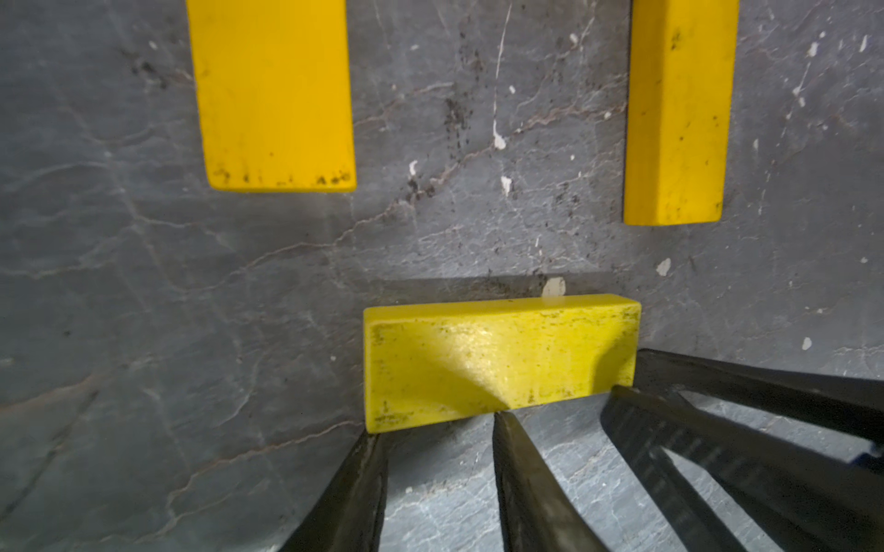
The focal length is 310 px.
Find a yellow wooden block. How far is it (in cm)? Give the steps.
Pixel: (683, 54)
Edges: (628, 109), (728, 114)
Apparent size = √((728 − 628)² + (114 − 109)²) = 100 px
Physical size ≈ 3.1 cm
Distance = focal length × physical size / apparent size = 310 × 3.1 / 100 = 9.6 cm
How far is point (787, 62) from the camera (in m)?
0.128
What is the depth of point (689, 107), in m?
0.096
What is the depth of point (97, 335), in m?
0.072
